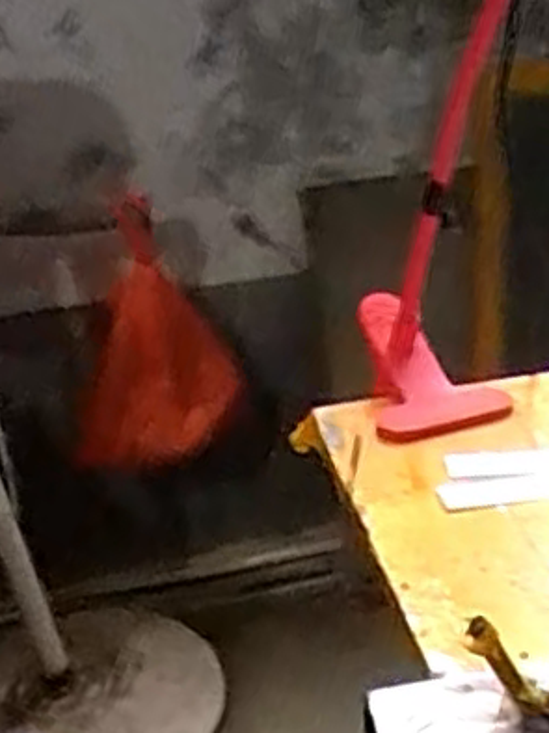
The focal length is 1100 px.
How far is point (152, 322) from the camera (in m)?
1.483
